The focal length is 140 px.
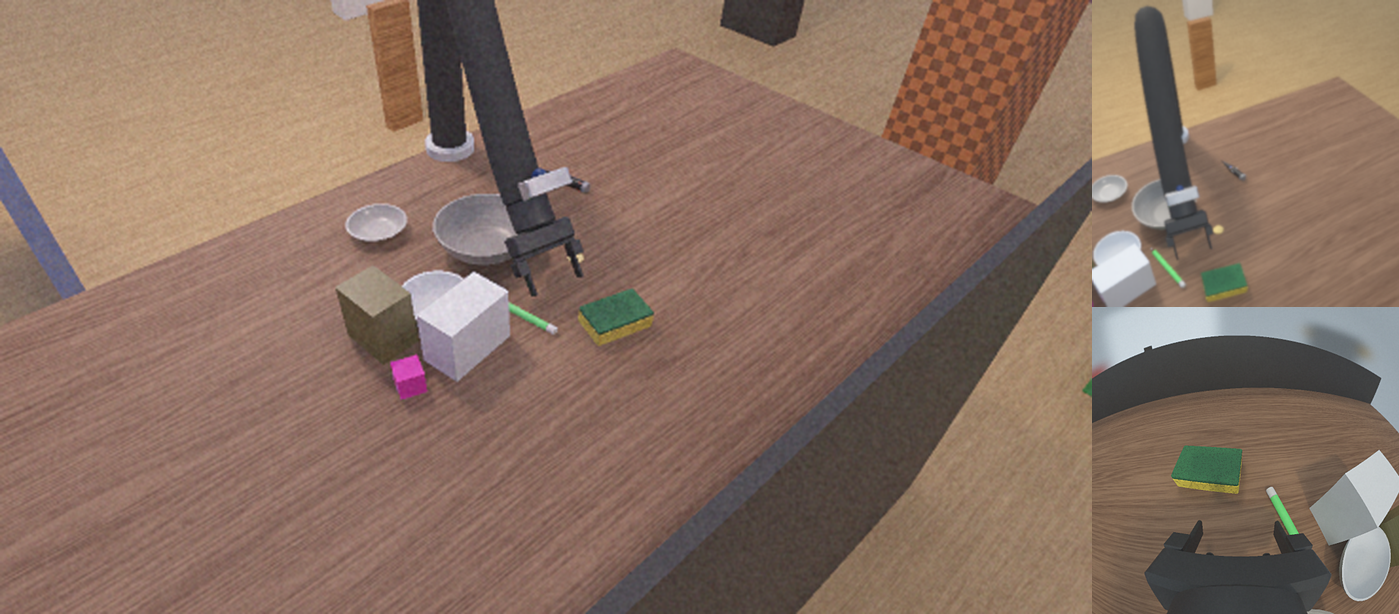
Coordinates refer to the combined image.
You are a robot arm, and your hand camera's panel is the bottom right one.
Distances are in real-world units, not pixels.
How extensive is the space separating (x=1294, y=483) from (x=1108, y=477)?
337mm

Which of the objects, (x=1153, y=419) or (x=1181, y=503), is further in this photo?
(x=1153, y=419)

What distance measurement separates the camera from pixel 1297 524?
155 millimetres

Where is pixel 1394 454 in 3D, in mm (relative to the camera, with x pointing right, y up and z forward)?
(478, 17, 258)

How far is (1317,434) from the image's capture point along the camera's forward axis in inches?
10.72

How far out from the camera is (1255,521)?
0.516 ft

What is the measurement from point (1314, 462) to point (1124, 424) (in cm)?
48.4

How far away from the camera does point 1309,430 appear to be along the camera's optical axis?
280mm

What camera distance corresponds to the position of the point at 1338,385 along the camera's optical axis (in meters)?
0.432

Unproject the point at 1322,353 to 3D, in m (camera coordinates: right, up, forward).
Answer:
(0.274, 0.366, 0.330)

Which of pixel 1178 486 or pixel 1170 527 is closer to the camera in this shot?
pixel 1170 527

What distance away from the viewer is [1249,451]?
230 mm

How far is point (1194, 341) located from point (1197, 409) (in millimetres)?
204

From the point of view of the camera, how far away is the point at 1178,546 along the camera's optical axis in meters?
0.073

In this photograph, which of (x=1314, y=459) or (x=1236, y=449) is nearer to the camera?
(x=1236, y=449)

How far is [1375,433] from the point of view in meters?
0.315

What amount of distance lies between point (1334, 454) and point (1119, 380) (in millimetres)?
633
